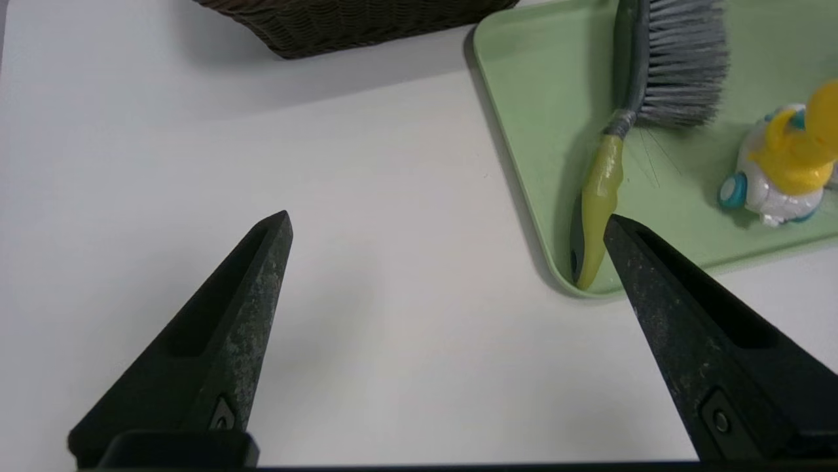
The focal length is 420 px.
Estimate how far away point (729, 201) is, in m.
0.315
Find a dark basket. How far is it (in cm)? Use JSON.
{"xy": [304, 28], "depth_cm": 33.6}
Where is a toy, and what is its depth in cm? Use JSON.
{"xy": [778, 181], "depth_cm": 29.0}
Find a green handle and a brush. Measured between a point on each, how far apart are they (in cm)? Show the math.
Green handle: at (598, 197), depth ≈ 30.2 cm
Brush: at (670, 40), depth ≈ 32.5 cm
Offset across the image ≈ 14.2 cm
Depth offset = 32.5 - 30.2 = 2.3 cm
Distance = √(offset across the image² + depth offset²) = √(14.2² + 2.3²) = 14.4 cm
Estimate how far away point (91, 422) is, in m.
0.062
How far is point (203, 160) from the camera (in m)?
0.355
